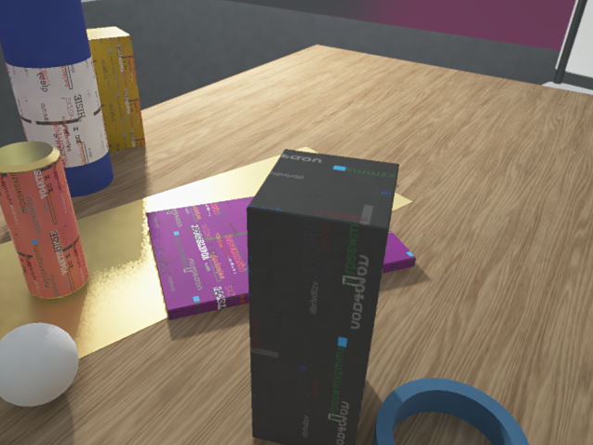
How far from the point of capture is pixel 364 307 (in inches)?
10.25

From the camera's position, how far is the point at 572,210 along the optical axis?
0.62 meters

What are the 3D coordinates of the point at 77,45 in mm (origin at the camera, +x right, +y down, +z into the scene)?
(-234, -190, 538)

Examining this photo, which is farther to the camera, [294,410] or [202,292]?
[202,292]

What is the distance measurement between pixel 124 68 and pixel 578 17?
155.5 cm

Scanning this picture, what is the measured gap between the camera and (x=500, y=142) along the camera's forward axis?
2.594 feet

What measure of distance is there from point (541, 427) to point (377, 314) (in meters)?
0.15

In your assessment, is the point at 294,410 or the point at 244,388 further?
the point at 244,388

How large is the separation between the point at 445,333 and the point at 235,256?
0.688 feet

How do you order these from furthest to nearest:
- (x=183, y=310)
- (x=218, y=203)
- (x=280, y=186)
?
(x=218, y=203) → (x=183, y=310) → (x=280, y=186)

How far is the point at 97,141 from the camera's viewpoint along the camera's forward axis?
598mm

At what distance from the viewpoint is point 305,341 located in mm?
284

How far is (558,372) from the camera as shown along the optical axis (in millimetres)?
401

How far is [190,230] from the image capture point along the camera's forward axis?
53.5cm

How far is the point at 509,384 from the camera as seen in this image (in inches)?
15.35

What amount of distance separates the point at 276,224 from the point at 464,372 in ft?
0.79

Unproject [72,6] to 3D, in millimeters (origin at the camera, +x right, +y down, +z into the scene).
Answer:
(-232, -223, 520)

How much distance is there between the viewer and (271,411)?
12.76 inches

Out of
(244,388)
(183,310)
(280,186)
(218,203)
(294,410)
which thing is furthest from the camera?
(218,203)

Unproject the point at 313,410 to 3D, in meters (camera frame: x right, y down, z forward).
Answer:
(0.010, 0.117, 0.313)

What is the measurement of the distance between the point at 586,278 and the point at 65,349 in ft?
1.57

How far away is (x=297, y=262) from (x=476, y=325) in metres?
0.26
